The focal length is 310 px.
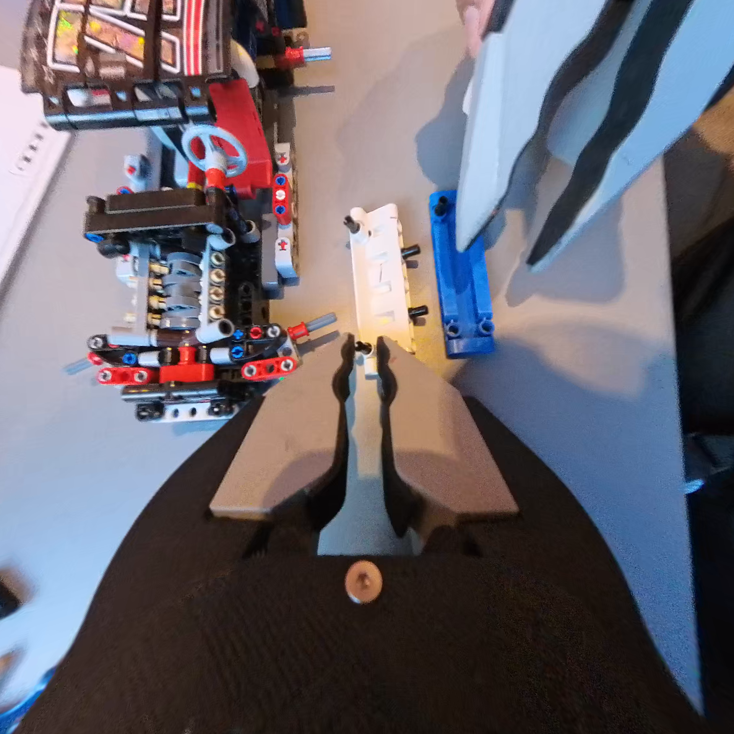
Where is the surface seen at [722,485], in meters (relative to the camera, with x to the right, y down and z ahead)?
(0.167, 0.055, 0.144)

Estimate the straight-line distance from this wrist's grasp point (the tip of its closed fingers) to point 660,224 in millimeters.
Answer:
171

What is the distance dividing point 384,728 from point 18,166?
30.3 cm

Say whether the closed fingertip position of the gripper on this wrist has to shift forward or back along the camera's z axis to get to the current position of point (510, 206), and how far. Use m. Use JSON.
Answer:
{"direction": "forward", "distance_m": 0.019}

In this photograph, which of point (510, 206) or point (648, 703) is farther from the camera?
point (510, 206)

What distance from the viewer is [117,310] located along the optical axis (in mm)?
170

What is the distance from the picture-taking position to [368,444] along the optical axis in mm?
154

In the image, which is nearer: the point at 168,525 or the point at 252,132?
the point at 168,525

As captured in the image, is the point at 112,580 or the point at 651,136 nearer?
the point at 112,580

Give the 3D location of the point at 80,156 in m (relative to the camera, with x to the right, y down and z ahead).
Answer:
(-0.173, -0.127, 0.185)

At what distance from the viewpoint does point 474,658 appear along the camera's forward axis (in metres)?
0.04

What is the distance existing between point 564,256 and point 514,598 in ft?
0.57

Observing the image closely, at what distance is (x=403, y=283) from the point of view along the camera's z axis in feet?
0.52

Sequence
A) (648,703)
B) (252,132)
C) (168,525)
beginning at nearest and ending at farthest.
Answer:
(648,703) → (168,525) → (252,132)

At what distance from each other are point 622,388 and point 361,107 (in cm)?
21.4

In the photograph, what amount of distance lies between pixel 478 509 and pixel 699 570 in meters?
0.17

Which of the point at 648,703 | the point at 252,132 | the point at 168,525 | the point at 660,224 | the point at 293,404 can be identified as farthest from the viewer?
the point at 660,224

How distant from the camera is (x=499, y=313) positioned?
162mm

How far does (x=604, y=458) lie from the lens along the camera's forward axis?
0.15m

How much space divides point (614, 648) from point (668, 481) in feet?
0.48

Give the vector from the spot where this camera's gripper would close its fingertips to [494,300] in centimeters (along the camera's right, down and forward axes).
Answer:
(6.8, -2.0, 1.1)

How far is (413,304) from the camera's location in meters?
0.17

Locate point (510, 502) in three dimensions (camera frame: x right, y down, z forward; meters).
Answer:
(0.030, 0.029, 0.065)

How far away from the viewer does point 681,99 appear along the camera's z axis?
98mm

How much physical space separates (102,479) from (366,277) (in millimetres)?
170

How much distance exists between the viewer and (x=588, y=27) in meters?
0.09

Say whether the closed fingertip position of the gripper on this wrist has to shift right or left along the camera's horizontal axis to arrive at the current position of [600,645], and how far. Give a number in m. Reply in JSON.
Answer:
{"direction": "right", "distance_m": 0.033}
